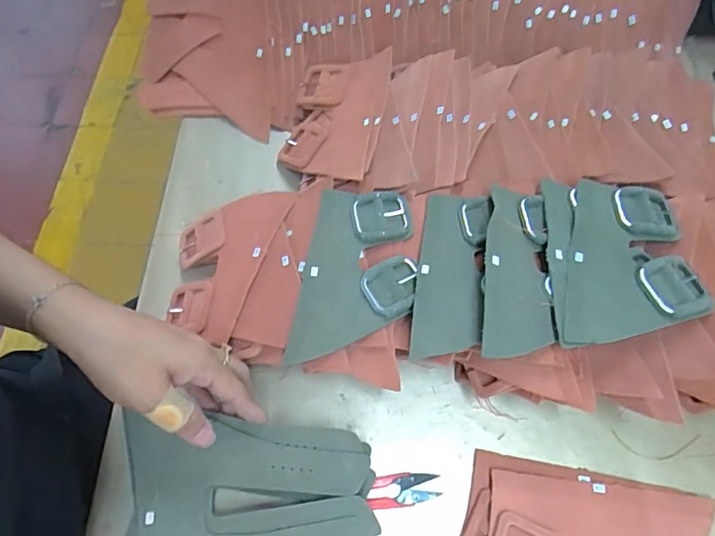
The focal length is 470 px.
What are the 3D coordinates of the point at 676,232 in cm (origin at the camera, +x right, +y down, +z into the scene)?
(24.4, -2.7, 36.3)

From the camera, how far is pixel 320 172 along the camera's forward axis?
0.432 meters

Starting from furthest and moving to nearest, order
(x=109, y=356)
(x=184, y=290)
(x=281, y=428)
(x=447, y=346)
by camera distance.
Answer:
(x=184, y=290)
(x=281, y=428)
(x=447, y=346)
(x=109, y=356)

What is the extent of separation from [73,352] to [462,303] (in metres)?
0.249

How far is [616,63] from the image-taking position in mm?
464

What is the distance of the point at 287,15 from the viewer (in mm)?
468

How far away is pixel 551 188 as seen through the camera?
383 millimetres

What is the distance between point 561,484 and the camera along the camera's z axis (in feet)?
1.173

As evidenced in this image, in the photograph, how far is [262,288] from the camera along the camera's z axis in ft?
1.267

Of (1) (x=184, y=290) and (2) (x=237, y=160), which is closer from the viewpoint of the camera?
(1) (x=184, y=290)

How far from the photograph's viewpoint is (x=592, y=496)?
0.353 metres

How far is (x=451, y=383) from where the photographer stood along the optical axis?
0.394 meters

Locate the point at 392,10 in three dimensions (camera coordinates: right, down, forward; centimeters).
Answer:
(3.6, -26.8, 49.4)

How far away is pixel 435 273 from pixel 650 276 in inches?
5.97

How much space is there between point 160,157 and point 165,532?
1132 mm

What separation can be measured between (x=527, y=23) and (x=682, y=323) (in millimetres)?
331

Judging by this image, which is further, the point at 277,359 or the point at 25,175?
the point at 25,175

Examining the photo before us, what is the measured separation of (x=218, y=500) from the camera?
0.356 meters

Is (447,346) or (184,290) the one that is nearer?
(447,346)

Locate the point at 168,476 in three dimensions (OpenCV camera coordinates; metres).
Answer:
(-0.141, 0.156, 0.354)

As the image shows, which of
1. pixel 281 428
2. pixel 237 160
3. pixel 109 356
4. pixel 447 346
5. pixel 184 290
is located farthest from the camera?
pixel 237 160

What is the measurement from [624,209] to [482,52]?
0.234m

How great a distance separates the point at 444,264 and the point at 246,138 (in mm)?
269
